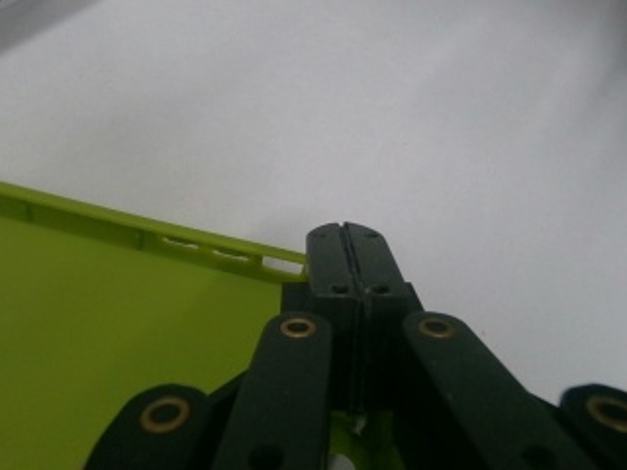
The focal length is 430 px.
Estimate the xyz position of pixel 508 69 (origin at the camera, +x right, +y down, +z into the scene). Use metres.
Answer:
(0.079, -0.067, 0.174)

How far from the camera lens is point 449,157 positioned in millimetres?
148

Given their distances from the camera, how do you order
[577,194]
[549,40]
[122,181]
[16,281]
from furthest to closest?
1. [549,40]
2. [577,194]
3. [122,181]
4. [16,281]

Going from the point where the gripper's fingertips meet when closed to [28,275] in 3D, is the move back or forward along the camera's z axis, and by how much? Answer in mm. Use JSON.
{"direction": "back", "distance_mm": 18}

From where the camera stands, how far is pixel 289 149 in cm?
13.8

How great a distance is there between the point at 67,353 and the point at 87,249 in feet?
0.081

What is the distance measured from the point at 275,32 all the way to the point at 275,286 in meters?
0.107

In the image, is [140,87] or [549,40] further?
[549,40]

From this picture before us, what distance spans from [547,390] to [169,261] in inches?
3.85

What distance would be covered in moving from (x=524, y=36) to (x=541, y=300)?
4.79 inches

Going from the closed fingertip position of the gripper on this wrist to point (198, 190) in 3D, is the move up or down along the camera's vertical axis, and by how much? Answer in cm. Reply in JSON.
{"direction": "up", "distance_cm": 2.1}

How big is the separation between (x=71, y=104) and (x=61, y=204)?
0.050 m

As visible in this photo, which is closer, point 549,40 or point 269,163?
point 269,163

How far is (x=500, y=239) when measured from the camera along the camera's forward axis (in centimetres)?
13.5

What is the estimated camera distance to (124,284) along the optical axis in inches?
3.87

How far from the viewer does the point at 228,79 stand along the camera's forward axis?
14.8 centimetres

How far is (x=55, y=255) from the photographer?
99 millimetres

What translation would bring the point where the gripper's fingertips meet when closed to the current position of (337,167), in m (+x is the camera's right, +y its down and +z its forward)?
(0.002, -0.029, 0.024)

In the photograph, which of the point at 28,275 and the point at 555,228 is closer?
the point at 28,275

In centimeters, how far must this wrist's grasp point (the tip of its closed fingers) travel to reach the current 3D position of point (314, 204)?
2.4

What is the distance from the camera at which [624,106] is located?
0.173 metres

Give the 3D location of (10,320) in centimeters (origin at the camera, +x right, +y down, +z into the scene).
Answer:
(-6.6, 1.9, 9.0)

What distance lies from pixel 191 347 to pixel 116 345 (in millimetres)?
16

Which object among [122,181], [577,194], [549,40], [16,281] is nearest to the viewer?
[16,281]

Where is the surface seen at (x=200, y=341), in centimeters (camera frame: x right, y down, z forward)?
(-2.6, 2.4, 9.5)

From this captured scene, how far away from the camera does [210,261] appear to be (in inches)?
4.07

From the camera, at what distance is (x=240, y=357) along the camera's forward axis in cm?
9.6
